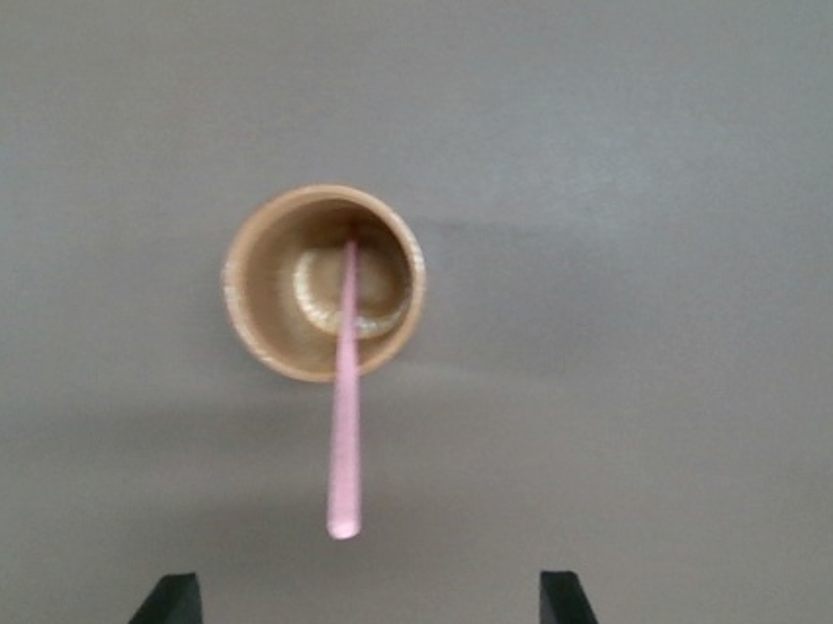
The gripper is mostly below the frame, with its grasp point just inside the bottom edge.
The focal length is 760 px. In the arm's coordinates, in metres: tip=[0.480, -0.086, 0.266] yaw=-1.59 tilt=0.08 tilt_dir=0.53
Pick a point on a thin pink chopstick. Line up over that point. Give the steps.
Thin pink chopstick: pixel (347, 470)
Spot straight below the gripper: (416, 408)
Gap right in the picture ≈ -0.016 m
Gap up in the picture ≈ 0.007 m, ignoring height (the point only appears below the landing spot because of the viewpoint)
Picture right, in the arm's axes = (cos(yaw), sin(yaw)) = (cos(-1.59), sin(-1.59)) = (-0.019, -1.000)
Picture up, in the arm's axes = (-sin(yaw), cos(yaw)) = (1.000, -0.019)
Move = gap right × picture right + gap up × picture up = -0.016 × (-0.019, -1.000) + 0.007 × (1.000, -0.019) = (0.007, 0.016) m
New position = tip + move = (0.480, -0.086) + (0.007, 0.016) = (0.487, -0.070) m
Length of the move = √(0.007² + 0.016²) = 0.017 m
Lined up to begin with (within 0.02 m)? 0.017 < 0.02, so yes
